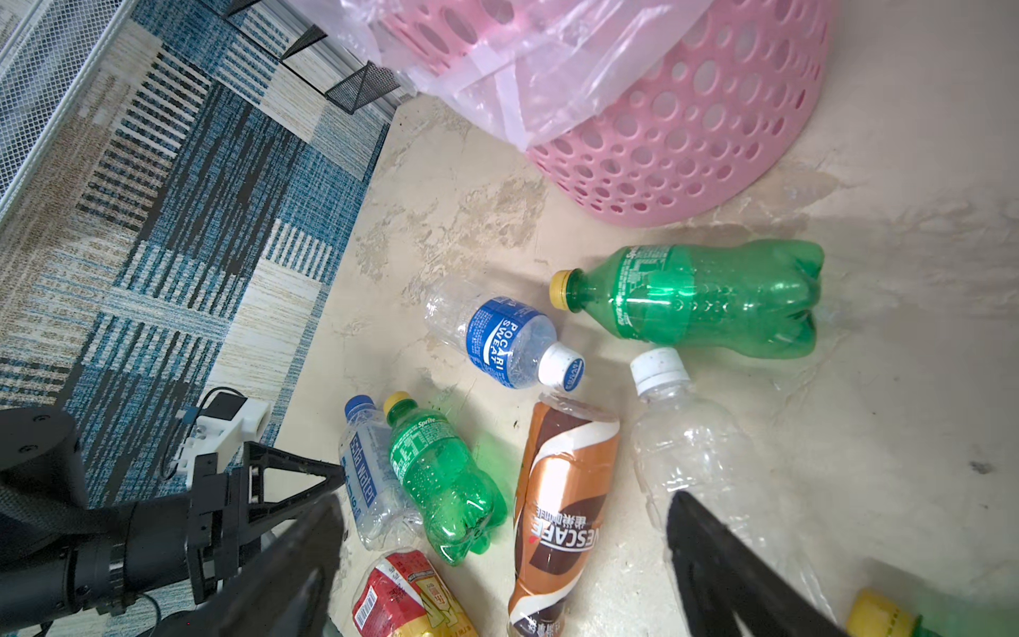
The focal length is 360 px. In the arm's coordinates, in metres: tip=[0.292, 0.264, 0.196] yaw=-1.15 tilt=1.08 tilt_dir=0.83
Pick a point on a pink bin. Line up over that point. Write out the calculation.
Pink bin: pixel (689, 154)
Where the gripper would land: (674, 514)
Error right in the image ≈ 0.065 m
Error up in the image ≈ 0.179 m
Image right, in the arm's axes = (cos(yaw), sin(yaw)) = (cos(-1.15), sin(-1.15)) = (0.408, -0.913)
Image up, in the arm's axes = (-sin(yaw), cos(yaw)) = (0.913, 0.408)
Move = error right · image right + error up · image up = 0.065 · (0.408, -0.913) + 0.179 · (0.913, 0.408) = (0.190, 0.014) m
Goal = tip + move = (0.292, 0.264) + (0.190, 0.014) = (0.482, 0.278) m
Distance to move = √(0.190² + 0.014²) = 0.191 m
Lined up before moving (within 0.02 m)? 0.191 ≥ 0.02, so no
